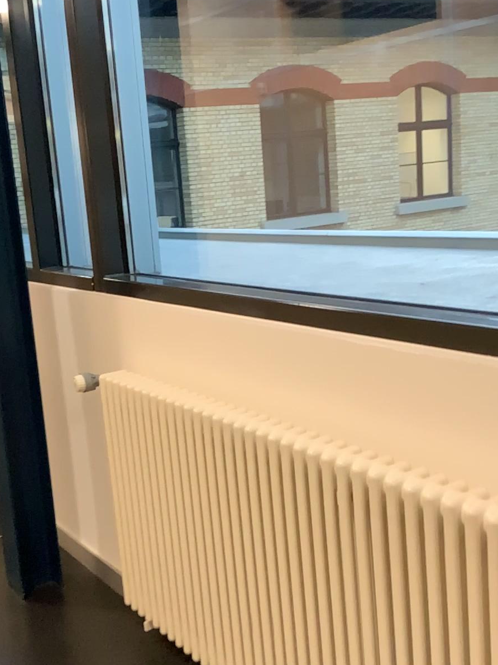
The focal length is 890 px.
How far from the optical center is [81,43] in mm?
2701

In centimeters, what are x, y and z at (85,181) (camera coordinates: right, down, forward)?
(-52, -48, 278)

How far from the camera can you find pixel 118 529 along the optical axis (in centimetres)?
266

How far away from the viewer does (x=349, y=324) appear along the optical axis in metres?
1.82

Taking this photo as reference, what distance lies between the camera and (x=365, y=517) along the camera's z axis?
5.52ft

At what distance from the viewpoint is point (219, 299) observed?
7.27 ft

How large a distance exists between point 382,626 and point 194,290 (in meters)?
1.01

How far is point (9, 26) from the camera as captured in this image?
3.07m

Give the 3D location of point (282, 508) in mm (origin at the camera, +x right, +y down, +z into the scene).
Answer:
(70, 378, 1909)

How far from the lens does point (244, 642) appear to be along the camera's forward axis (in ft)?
7.08

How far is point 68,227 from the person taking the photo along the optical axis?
113 inches

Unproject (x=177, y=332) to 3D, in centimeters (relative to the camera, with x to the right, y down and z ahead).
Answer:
(-20, 0, 241)

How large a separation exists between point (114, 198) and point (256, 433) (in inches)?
47.0

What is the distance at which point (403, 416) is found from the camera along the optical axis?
1.72 metres
